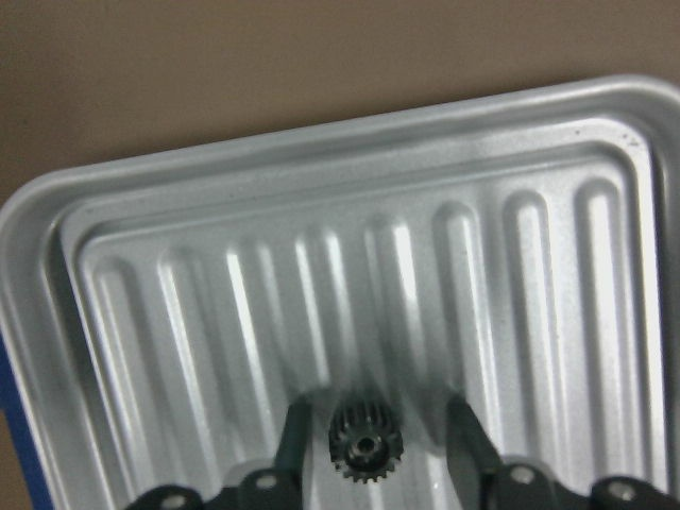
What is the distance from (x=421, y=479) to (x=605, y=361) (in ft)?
0.222

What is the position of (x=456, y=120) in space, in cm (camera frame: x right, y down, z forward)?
(2.9, -3.5, 13.1)

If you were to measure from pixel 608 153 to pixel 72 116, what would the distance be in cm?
15.2

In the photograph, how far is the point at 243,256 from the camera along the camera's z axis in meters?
0.144

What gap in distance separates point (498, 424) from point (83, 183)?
5.51 inches

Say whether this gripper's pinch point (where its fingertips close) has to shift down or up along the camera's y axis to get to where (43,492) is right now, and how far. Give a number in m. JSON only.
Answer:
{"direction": "down", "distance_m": 0.019}

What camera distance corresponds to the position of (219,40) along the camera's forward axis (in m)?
0.136

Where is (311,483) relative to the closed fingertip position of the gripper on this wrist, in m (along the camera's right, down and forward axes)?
(-0.022, 0.014, -0.003)

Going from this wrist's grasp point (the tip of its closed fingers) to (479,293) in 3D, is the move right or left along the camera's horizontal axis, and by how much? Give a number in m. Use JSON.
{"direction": "right", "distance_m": 0.029}

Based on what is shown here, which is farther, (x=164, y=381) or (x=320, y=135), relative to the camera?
(x=164, y=381)

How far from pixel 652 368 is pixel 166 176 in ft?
0.509

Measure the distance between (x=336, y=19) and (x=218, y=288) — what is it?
8.3 cm

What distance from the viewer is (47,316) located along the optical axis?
0.471 feet

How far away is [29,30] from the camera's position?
135 millimetres

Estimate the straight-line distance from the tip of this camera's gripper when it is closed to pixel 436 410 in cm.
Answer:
2.1

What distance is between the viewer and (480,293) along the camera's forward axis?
145 millimetres

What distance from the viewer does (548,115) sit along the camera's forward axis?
0.135 metres

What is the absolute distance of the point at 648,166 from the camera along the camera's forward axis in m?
0.139

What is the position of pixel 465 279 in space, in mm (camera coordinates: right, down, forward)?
(35, 8, 145)

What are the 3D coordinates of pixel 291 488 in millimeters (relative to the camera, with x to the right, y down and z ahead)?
(-12, 53, 110)

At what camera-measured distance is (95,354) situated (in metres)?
0.149

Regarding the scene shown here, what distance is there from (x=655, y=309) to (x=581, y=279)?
0.98 inches

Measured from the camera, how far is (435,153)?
0.138 metres
